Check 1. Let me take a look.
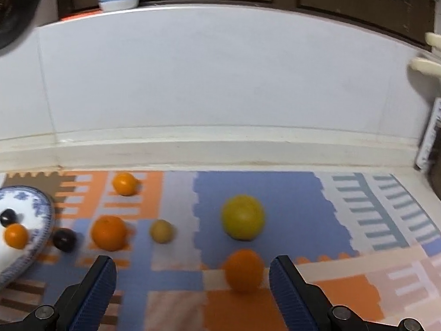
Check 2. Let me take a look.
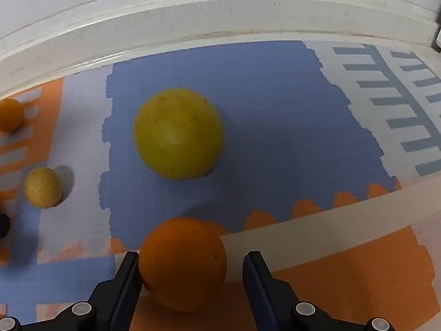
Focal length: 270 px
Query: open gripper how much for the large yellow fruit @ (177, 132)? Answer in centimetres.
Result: 4.7
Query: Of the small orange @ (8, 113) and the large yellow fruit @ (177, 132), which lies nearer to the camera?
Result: large yellow fruit
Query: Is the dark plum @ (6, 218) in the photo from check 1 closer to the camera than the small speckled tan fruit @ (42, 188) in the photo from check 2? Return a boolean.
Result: False
